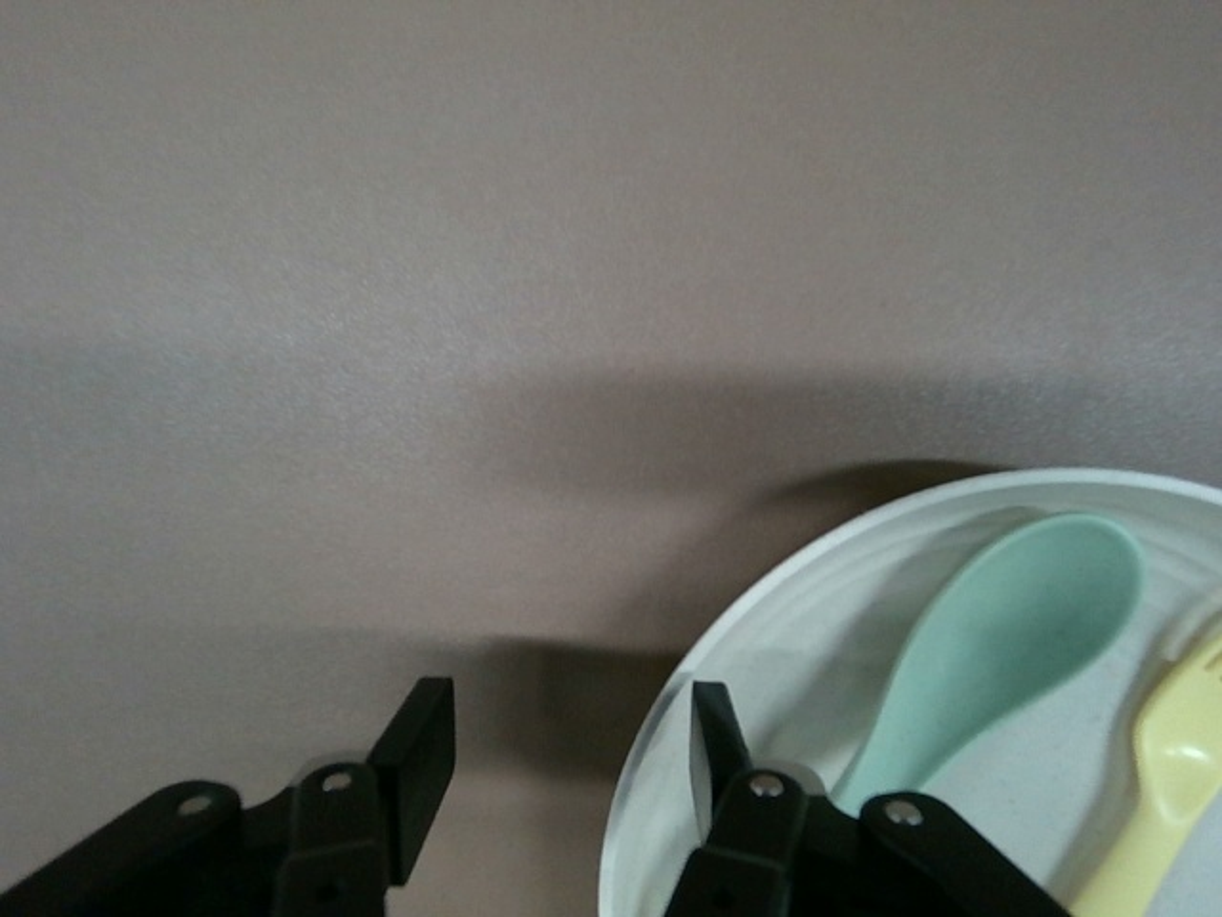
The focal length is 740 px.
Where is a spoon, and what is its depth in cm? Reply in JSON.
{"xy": [1045, 597], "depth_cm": 16.3}
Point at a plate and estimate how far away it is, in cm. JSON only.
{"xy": [804, 648], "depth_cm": 17.3}
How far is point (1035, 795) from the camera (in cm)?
17.7
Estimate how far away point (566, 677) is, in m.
0.185
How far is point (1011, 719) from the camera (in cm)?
17.4
